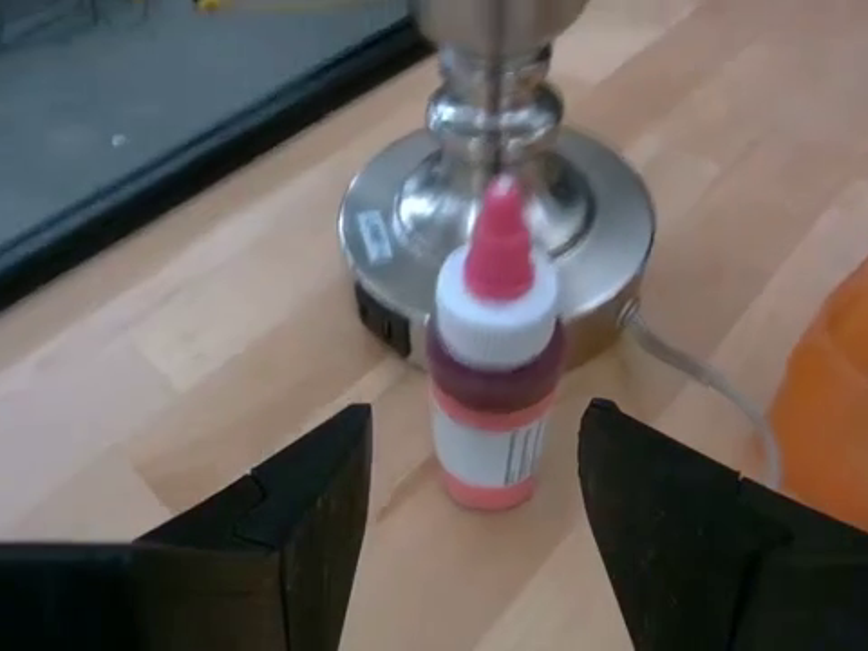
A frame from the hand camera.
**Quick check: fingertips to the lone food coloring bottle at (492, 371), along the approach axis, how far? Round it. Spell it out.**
Three centimetres

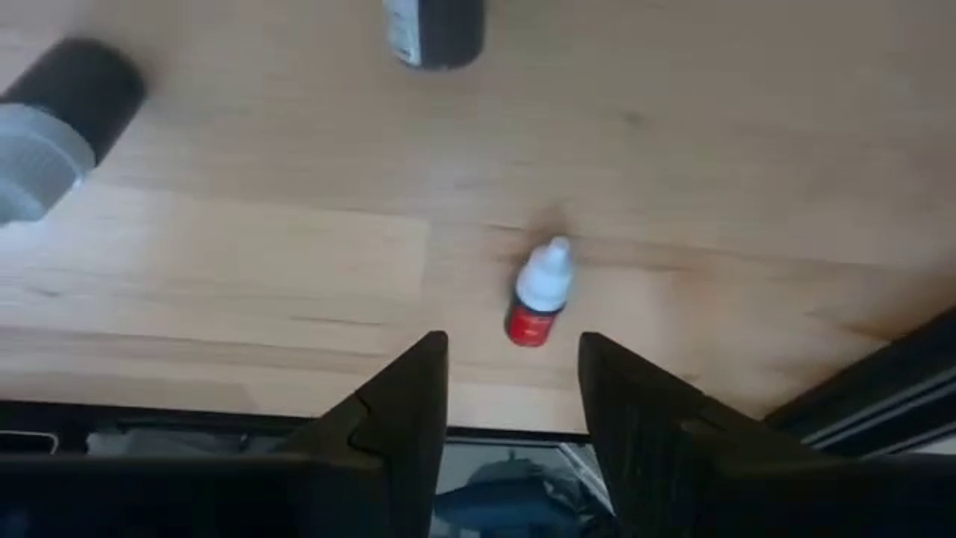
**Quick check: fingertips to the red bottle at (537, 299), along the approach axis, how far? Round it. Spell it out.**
Five centimetres

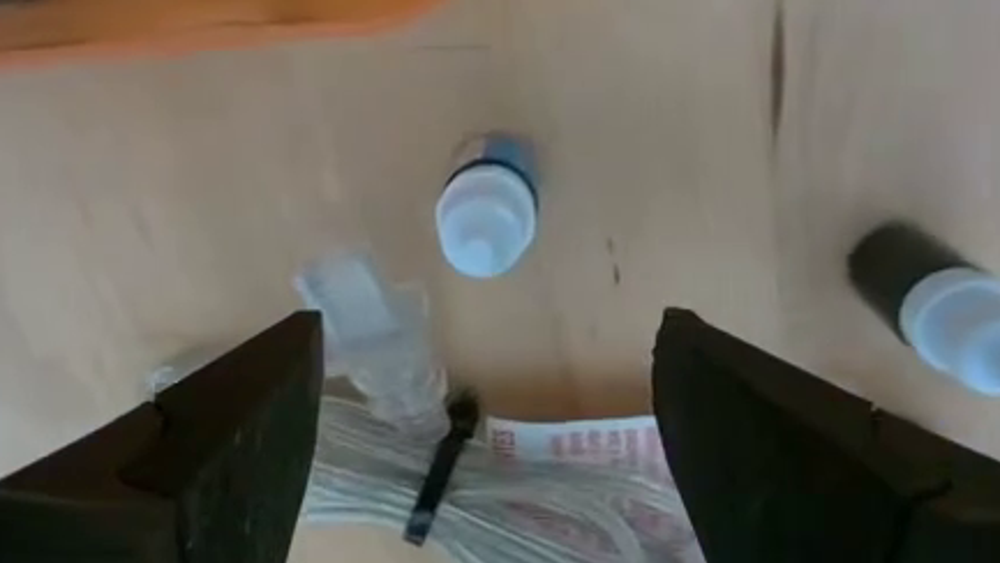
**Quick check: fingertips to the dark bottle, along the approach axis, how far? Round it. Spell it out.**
Two centimetres

